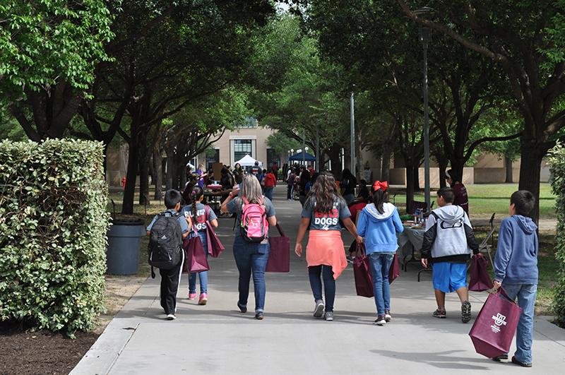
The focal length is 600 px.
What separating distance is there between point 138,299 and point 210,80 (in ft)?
47.1

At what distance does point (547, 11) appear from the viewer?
12.1 m

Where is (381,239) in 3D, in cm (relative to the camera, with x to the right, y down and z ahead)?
(116, 61, 698)

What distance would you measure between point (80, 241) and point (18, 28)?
18.0 feet

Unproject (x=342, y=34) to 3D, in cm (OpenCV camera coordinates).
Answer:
(178, -451, 1755)

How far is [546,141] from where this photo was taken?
1383 cm

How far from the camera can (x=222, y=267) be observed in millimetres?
11094

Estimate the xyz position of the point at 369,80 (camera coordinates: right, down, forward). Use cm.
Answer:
(295, -363, 2031)

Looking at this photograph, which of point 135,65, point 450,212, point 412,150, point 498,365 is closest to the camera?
point 498,365

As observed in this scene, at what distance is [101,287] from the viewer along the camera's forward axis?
6434mm

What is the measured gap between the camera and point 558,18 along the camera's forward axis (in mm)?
10445

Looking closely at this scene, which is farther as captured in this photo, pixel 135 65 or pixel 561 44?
pixel 135 65

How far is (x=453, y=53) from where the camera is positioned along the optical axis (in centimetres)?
1758

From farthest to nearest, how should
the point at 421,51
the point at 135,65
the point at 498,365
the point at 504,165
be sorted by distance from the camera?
1. the point at 504,165
2. the point at 135,65
3. the point at 421,51
4. the point at 498,365

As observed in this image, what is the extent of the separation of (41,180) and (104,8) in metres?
5.83

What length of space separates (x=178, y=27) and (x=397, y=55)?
23.6 feet

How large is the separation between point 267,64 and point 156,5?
10130 millimetres

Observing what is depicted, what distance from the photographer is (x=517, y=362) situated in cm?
540

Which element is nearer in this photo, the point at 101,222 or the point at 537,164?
the point at 101,222

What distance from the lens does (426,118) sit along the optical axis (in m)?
15.6

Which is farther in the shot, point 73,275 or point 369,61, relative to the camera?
point 369,61

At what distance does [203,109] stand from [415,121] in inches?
415

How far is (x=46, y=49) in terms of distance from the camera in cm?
1039
